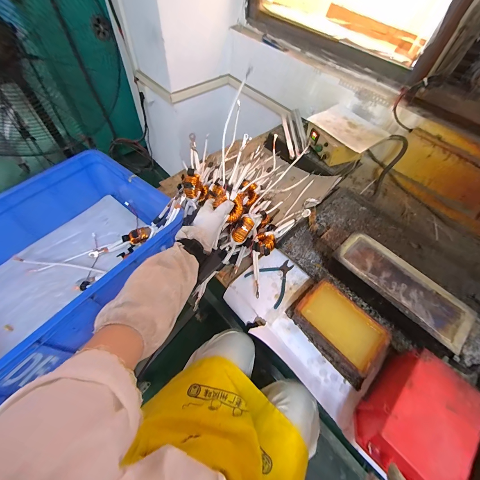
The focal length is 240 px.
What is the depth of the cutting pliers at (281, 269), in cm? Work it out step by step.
Edge pixels: (245, 273), (277, 308)
Actual span parallel to the image plane ≈ 13.7 cm
Span in pixels = √((277 − 245)² + (308 − 273)²) = 47 px
Distance from the camera = focal length × actual span / span in pixels = 240 × 13.7 / 47 = 70.0 cm
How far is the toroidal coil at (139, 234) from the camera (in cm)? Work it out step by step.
Edge pixels: (128, 235), (151, 230)
Actual span parallel to the image plane ≈ 7.4 cm
Span in pixels = √((151 − 128)² + (235 − 230)²) = 24 px
Distance from the camera = focal length × actual span / span in pixels = 240 × 7.4 / 24 = 74.0 cm
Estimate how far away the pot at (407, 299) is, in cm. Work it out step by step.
Edge pixels: (345, 239), (469, 336)
Actual span parallel to the image plane ≈ 42.7 cm
Span in pixels = √((469 − 345)² + (336 − 239)²) = 157 px
Distance from the camera = focal length × actual span / span in pixels = 240 × 42.7 / 157 = 65.3 cm
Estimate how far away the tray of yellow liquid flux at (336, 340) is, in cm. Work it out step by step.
Edge pixels: (302, 297), (375, 373)
Actual span parallel to the image plane ≈ 26.6 cm
Span in pixels = √((375 − 302)² + (373 − 297)²) = 105 px
Distance from the camera = focal length × actual span / span in pixels = 240 × 26.6 / 105 = 60.8 cm
